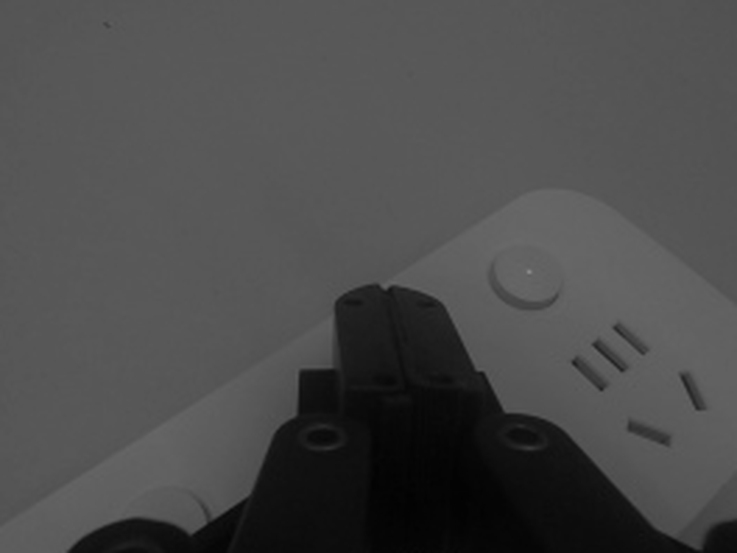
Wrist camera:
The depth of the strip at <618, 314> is 120 millimeters.
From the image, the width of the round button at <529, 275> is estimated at 14 millimeters.
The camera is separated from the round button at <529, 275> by 123 millimeters.
